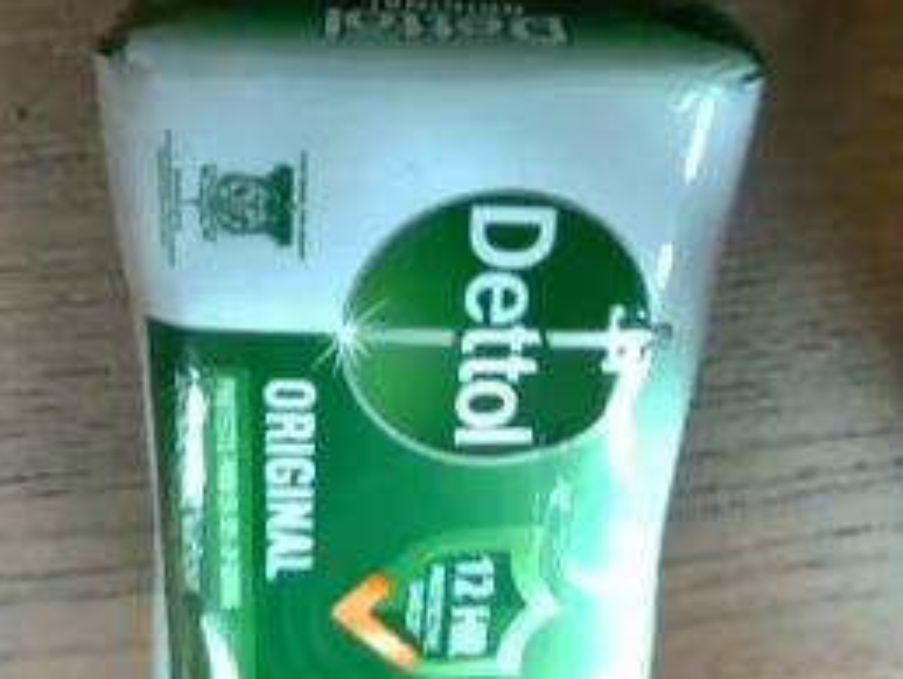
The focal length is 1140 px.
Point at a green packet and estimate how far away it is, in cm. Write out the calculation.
Pixel: (421, 176)
Edge pixels: (148, 386), (691, 386)
Size in the image = 691 − 148 = 543 px
Real size ≈ 5.0 cm
Depth = focal length × real size ÷ size in the image = 1140 × 5.0 ÷ 543 = 10.5 cm
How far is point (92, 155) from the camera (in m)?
0.123
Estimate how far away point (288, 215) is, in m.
0.096
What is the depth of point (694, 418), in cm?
14.2
